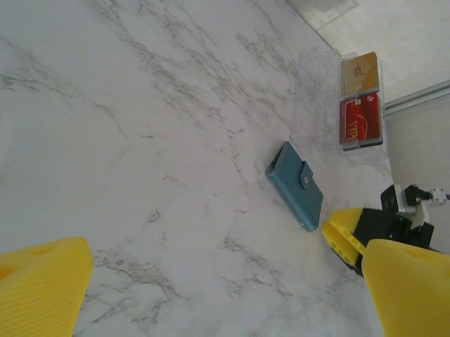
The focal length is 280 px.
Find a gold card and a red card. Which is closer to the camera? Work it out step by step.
Gold card: at (359, 73), depth ≈ 45.7 cm
Red card: at (360, 119), depth ≈ 40.6 cm
Comparison: 40.6 < 45.7
Answer: red card
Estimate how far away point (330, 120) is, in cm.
51.5
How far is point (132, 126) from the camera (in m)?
0.24
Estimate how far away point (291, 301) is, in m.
0.33
